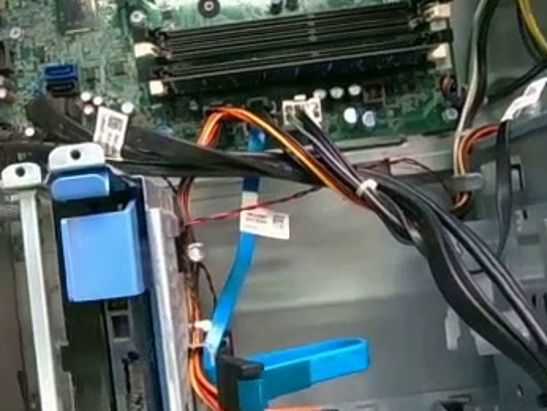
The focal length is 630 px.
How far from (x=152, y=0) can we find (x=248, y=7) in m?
0.052

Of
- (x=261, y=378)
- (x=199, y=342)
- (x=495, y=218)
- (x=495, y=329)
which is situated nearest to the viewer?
(x=261, y=378)

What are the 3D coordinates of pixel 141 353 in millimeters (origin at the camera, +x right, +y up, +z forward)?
(-42, -47, 194)

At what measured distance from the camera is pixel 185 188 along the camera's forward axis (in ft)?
0.918

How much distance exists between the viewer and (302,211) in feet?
1.150

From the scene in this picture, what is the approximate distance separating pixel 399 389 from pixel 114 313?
0.206m

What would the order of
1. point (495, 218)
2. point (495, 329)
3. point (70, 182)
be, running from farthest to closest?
1. point (495, 218)
2. point (495, 329)
3. point (70, 182)

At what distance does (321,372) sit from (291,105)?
0.169 metres

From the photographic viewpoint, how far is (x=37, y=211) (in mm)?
192

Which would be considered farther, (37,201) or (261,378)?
(37,201)

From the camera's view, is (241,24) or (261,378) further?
(241,24)

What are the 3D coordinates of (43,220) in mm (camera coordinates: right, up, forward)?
(-74, -5, 195)

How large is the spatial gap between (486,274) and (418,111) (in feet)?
0.388

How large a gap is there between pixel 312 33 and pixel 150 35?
8.3 cm

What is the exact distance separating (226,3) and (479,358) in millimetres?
234

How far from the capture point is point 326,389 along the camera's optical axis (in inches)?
13.57

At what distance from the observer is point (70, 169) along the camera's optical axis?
18.8 centimetres

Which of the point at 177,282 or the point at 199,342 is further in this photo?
the point at 199,342

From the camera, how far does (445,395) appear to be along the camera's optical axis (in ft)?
1.136

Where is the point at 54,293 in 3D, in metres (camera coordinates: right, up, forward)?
(-0.070, -0.028, 0.195)

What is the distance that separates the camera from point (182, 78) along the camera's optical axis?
0.307 metres

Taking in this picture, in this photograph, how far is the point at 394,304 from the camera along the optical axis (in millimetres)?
350

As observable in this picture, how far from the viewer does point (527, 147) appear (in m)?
0.267
